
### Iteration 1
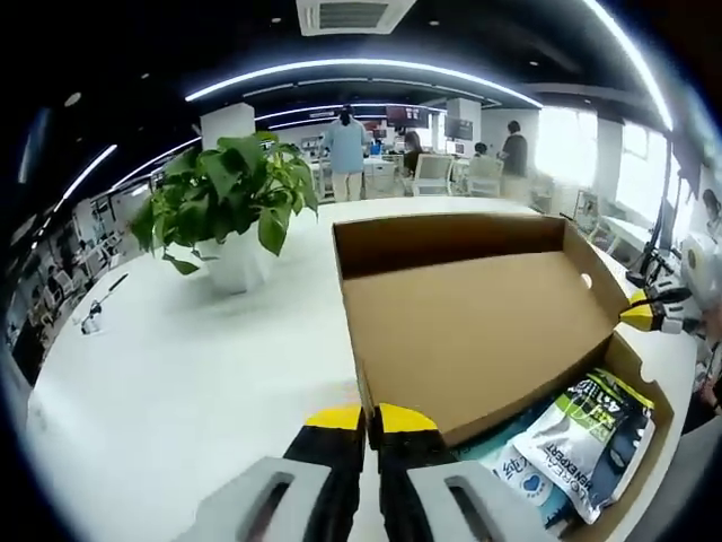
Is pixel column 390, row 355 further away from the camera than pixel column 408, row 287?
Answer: no
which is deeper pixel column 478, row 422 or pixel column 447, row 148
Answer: pixel column 447, row 148
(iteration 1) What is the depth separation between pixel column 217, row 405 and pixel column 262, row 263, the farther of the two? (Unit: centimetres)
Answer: around 20.4 centimeters
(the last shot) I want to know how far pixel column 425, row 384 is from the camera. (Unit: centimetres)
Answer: around 15.4 centimeters

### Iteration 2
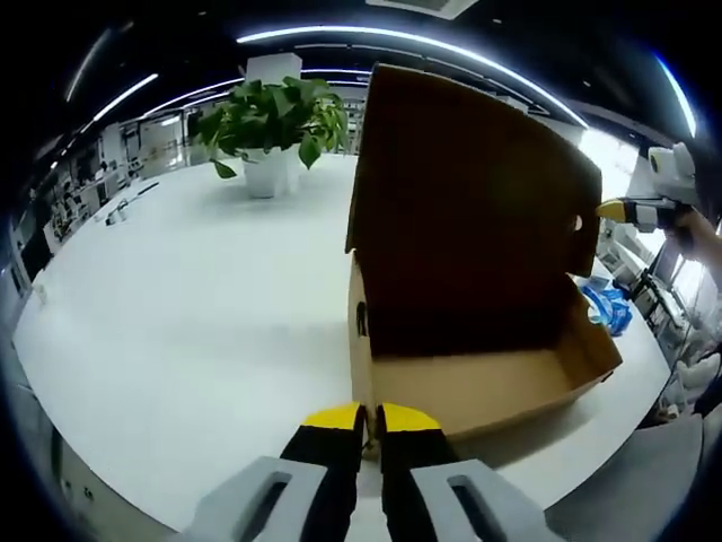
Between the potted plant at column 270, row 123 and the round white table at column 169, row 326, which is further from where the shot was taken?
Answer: the potted plant
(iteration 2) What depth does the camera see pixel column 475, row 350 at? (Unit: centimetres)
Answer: around 23.6 centimeters
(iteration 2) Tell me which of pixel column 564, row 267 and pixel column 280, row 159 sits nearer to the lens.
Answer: pixel column 564, row 267
